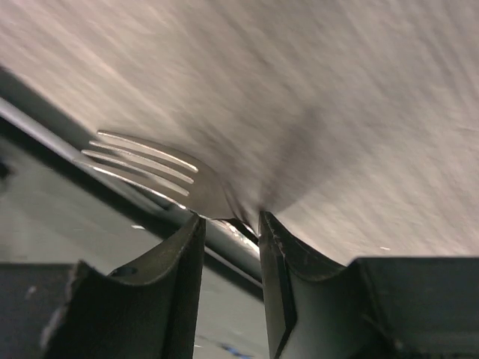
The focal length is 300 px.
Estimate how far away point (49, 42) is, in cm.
10.5
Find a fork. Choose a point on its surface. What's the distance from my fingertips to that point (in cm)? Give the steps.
Where the fingertips would meet: pixel (233, 217), depth ~ 14.9 cm
Fork: pixel (177, 177), depth ~ 13.6 cm
Forward = object depth - fingertip depth = 13.6 - 14.9 = -1.3 cm
Right of the fingertips ~ -2.6 cm
Down from the fingertips ~ -2.0 cm
Straight-line distance = sqrt(forward**2 + right**2 + down**2) = sqrt((-1.3)**2 + (-2.6)**2 + (-2.0)**2) = 3.5 cm
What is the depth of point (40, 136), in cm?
13.8
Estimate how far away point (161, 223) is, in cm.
16.5
